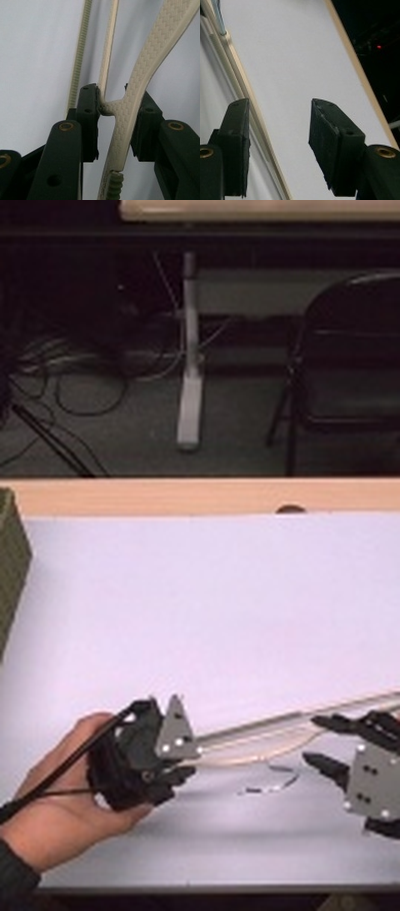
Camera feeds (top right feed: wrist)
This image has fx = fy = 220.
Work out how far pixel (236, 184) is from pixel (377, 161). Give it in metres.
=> I'd say 0.045 metres.
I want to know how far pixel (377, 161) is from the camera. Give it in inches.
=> 2.7 inches.
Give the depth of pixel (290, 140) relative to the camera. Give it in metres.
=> 0.270 metres from the camera.
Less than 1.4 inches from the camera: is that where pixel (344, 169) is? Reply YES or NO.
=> NO.
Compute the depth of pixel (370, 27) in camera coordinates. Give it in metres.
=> Its depth is about 1.656 metres.
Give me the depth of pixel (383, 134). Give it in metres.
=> I'd say 0.466 metres.
